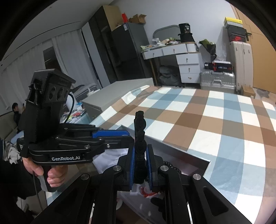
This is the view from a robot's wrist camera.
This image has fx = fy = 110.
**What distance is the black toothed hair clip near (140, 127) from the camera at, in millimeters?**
~136 mm

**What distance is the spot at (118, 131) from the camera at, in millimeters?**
~169 mm

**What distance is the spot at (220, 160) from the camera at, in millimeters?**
~147 mm

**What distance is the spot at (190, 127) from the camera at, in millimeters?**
~248 mm

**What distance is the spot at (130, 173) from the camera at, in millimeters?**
~75 mm

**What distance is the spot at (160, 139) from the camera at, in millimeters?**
~246 mm

